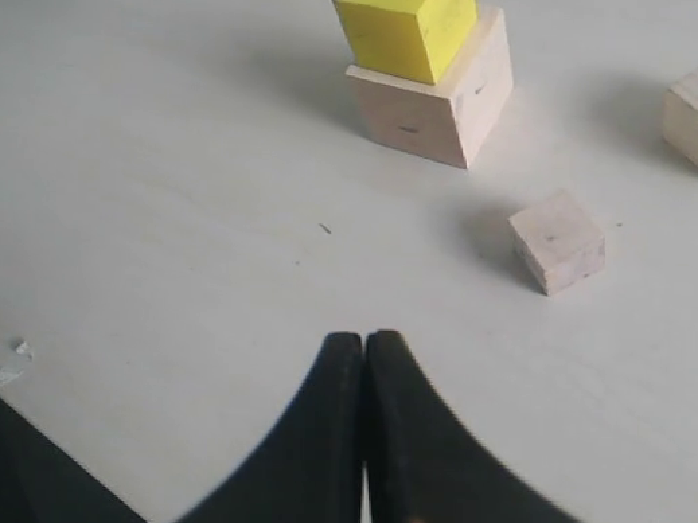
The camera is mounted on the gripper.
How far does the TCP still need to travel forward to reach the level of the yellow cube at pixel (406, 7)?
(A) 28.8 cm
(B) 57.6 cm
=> (A)
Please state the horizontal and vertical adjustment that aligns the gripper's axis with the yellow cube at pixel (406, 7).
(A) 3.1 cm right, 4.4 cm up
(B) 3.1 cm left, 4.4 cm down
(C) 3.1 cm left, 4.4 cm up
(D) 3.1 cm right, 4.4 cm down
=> (A)
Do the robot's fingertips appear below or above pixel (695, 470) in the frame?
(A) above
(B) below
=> (A)
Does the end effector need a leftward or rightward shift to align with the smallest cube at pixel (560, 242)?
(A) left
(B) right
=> (B)
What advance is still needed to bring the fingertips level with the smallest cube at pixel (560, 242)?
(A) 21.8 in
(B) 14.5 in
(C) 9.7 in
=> (C)
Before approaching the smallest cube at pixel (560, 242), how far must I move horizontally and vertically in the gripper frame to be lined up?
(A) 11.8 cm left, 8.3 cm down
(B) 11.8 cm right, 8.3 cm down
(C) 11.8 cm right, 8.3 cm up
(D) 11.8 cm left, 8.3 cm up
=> (B)
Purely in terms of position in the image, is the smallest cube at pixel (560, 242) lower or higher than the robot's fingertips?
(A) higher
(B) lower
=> (A)
